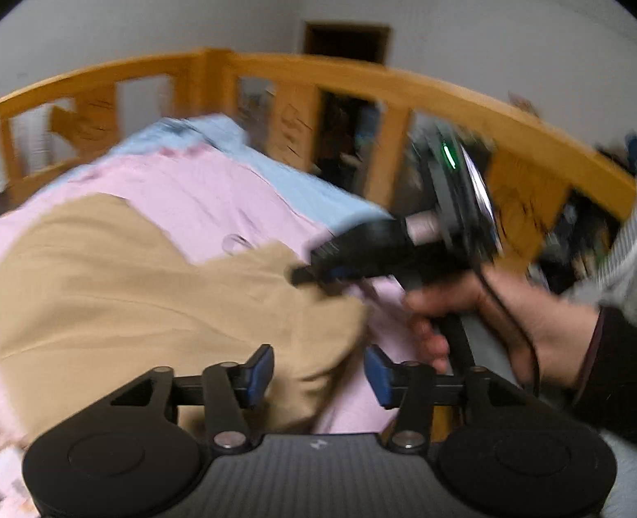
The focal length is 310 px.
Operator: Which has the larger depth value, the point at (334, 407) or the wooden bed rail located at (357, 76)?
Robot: the wooden bed rail located at (357, 76)
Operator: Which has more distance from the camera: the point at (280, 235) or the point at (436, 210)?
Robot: the point at (280, 235)
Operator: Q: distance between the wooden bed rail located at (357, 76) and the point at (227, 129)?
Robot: about 0.347 m
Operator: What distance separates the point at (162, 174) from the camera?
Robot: about 0.515 m
